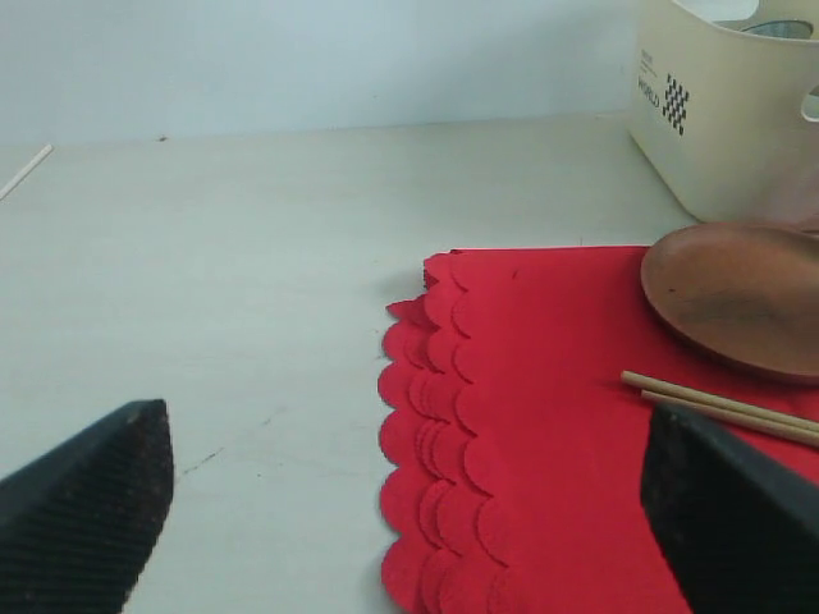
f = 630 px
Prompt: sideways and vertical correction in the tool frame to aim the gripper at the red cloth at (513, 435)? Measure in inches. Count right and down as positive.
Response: 1.9, 4.0

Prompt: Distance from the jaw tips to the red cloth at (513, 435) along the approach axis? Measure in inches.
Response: 6.0

